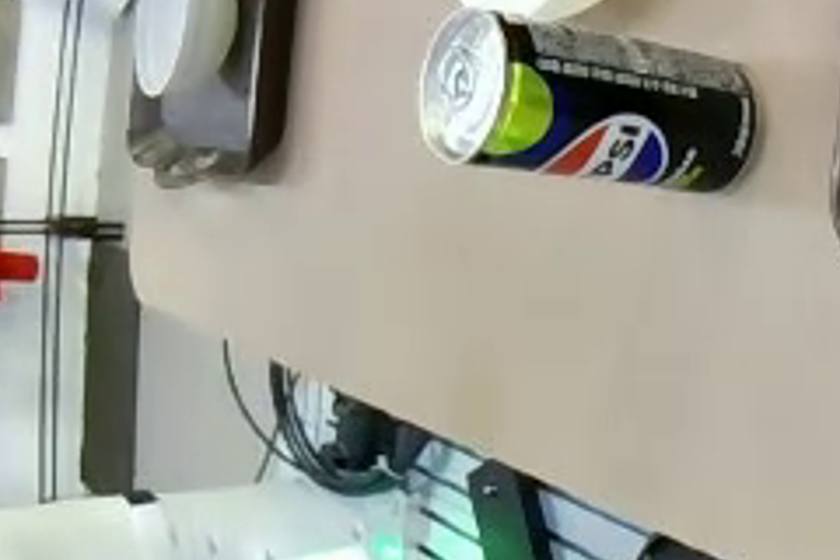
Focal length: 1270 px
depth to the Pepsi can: 38.8 centimetres
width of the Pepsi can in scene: 4.9 centimetres
